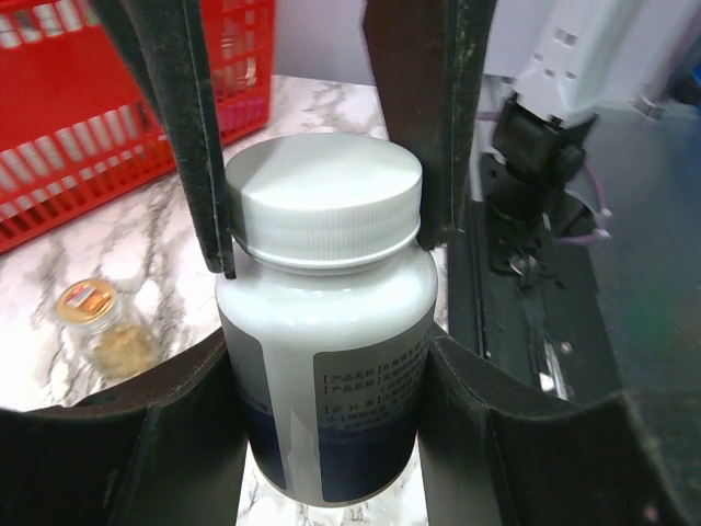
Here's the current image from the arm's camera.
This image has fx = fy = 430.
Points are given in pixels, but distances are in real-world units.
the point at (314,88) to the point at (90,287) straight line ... 47.7 centimeters
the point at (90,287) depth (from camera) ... 30.4 centimeters
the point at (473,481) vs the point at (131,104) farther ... the point at (131,104)
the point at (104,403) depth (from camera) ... 7.2 centimeters
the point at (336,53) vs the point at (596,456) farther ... the point at (336,53)
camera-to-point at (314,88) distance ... 66.0 centimeters
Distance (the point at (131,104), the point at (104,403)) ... 43.2 centimeters
